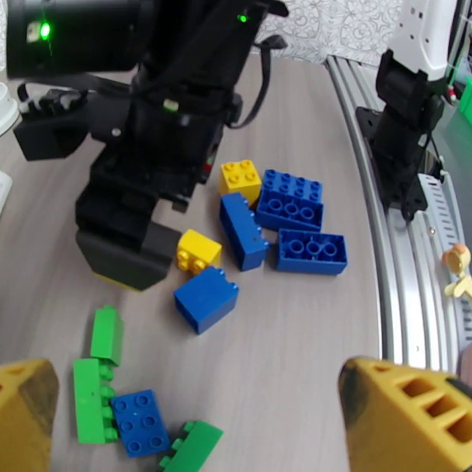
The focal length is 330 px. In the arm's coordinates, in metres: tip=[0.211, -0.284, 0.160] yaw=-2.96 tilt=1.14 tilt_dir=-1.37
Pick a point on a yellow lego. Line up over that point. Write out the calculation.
Yellow lego: at (199, 253)
Where the gripper would land: (201, 416)
Error right in the image ≈ 0.001 m
Error up in the image ≈ 0.125 m
Image right, in the arm's axes = (cos(yaw), sin(yaw)) = (cos(-2.96), sin(-2.96)) = (-0.984, -0.181)
Image up, in the arm's axes = (-sin(yaw), cos(yaw)) = (0.181, -0.984)
Move = error right * image right + error up * image up = 0.001 * (-0.984, -0.181) + 0.125 * (0.181, -0.984) = (0.022, -0.123) m
Goal = tip + move = (0.211, -0.284) + (0.022, -0.123) = (0.233, -0.407) m
Length of the move = sqrt(0.022^2 + (-0.123)^2) = 0.125 m
Lined up already (within 0.02 m)? 0.125 >= 0.02, so no
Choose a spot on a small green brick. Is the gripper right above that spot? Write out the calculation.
Small green brick: at (108, 330)
Where the gripper would land: (201, 416)
Error right in the image ≈ -0.067 m
Error up in the image ≈ 0.060 m
Image right, in the arm's axes = (cos(yaw), sin(yaw)) = (cos(-2.96), sin(-2.96)) = (-0.984, -0.181)
Image up, in the arm's axes = (-sin(yaw), cos(yaw)) = (0.181, -0.984)
Move = error right * image right + error up * image up = -0.067 * (-0.984, -0.181) + 0.060 * (0.181, -0.984) = (0.077, -0.047) m
Goal = tip + move = (0.211, -0.284) + (0.077, -0.047) = (0.288, -0.331) m
Length of the move = sqrt(0.077^2 + (-0.047)^2) = 0.090 m
Lined up (within 0.02 m)? 0.090 >= 0.02, so no
